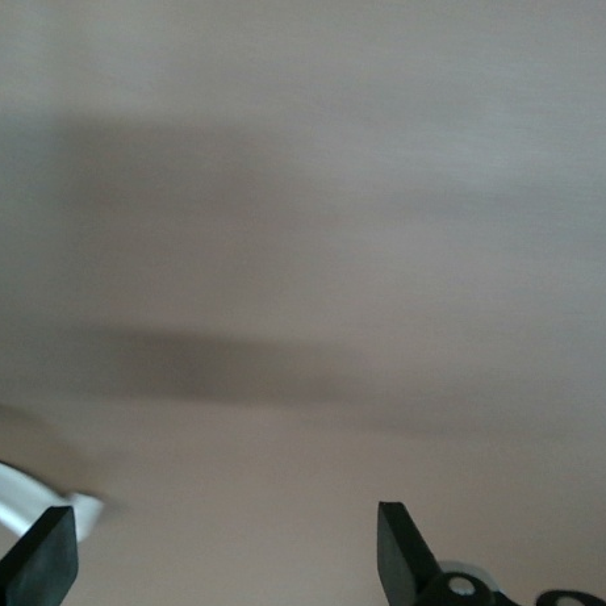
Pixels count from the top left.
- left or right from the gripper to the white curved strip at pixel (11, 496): Left
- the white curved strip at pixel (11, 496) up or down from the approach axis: Down
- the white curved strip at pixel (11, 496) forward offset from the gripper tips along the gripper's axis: 95 mm
